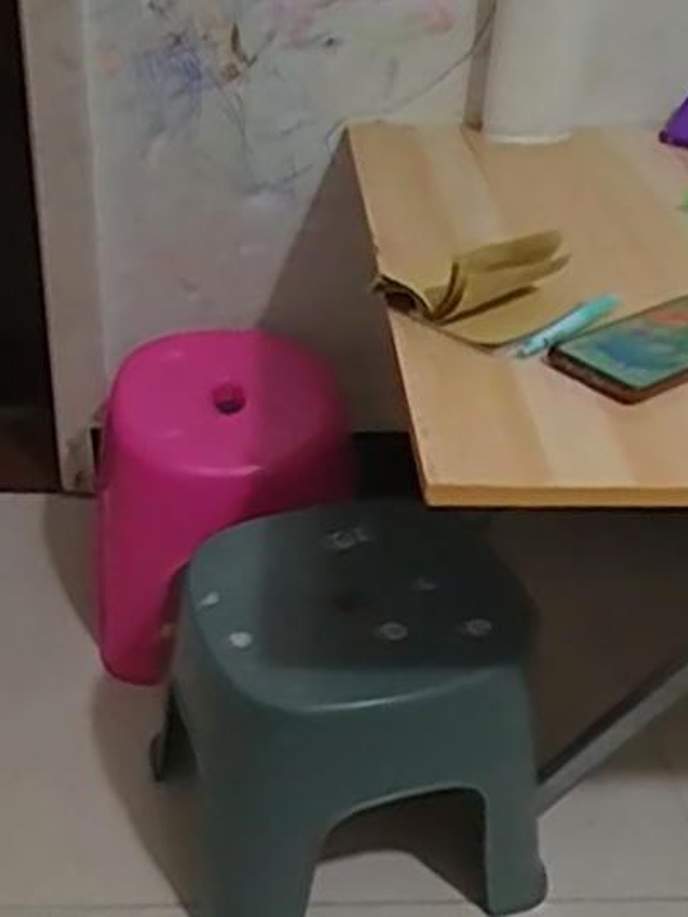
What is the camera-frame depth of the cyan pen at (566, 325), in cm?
77.2
